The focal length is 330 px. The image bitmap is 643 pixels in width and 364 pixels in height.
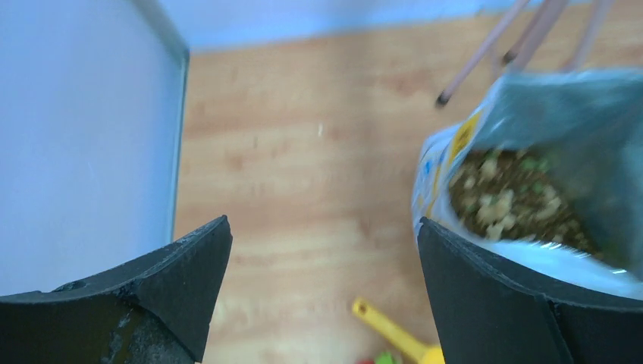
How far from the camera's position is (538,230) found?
1.289ft

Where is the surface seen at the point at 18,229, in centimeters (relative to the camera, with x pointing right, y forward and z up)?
(-31.7, 33.3, -4.5)

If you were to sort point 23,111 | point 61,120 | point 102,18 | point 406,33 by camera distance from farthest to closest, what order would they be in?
point 406,33 → point 102,18 → point 61,120 → point 23,111

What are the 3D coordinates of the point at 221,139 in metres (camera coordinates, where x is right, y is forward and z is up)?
(-0.196, 0.608, 0.085)

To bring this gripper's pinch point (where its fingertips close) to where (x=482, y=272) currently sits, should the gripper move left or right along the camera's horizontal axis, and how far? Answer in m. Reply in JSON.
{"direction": "right", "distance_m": 0.043}

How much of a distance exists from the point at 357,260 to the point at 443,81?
14.48 inches

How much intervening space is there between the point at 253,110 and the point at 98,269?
0.359 m

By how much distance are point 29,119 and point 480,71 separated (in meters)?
0.679

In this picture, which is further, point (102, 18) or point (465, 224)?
point (102, 18)

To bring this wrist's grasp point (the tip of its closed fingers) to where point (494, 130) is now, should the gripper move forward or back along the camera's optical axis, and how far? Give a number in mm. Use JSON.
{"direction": "forward", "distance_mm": 181}

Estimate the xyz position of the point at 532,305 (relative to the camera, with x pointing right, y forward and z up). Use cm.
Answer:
(4.2, 6.6, -2.5)

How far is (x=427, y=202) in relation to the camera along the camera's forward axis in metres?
0.280

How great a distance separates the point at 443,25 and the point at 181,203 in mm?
609

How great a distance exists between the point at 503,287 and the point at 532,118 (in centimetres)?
29.5

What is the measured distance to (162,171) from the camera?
1.899 ft

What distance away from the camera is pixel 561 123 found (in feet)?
1.016

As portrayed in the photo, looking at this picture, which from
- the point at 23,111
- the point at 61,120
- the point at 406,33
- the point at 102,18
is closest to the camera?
the point at 23,111

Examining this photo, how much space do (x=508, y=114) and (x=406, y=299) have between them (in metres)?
0.296

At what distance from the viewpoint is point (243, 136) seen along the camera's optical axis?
23.84 inches

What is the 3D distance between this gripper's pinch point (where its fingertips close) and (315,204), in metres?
0.398

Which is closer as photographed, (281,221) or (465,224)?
(465,224)

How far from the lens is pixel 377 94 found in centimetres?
61.1

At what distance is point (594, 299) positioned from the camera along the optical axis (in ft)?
0.228

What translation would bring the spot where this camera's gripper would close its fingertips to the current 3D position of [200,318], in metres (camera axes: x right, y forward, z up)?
(-0.042, -0.039, -0.028)

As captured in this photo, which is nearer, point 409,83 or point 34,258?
point 34,258

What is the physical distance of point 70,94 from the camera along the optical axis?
0.415 m

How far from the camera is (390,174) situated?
0.553 m
